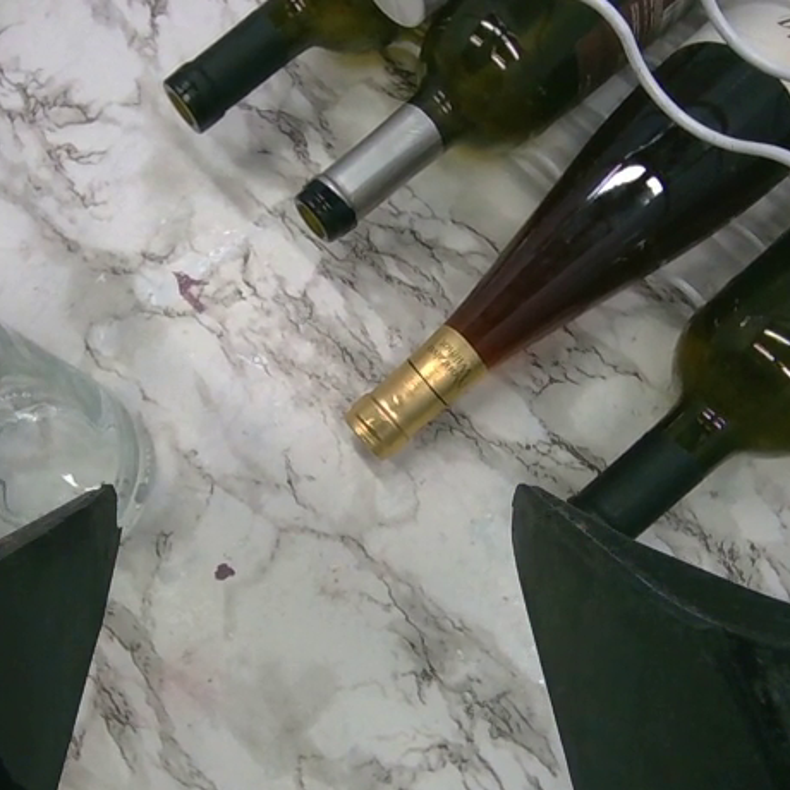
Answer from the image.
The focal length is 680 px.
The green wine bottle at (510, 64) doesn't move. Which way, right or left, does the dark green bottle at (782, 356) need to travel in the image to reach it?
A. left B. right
A.
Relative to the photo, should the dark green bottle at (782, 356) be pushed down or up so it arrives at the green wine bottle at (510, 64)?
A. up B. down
A.
